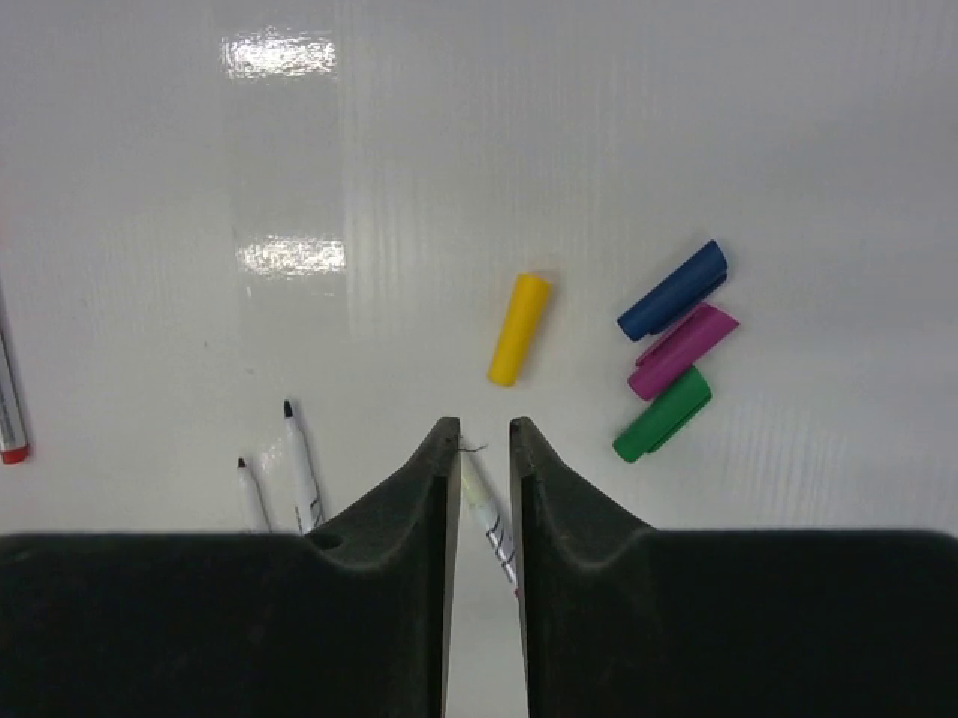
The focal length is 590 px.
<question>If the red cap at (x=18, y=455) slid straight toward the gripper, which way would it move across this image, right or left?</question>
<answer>right</answer>
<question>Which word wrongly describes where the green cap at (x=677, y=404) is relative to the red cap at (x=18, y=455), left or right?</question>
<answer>left</answer>
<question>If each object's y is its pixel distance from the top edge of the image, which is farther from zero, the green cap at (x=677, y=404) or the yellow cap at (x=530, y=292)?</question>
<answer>the green cap</answer>
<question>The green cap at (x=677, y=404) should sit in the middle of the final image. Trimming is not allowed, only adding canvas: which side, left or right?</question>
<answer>right</answer>
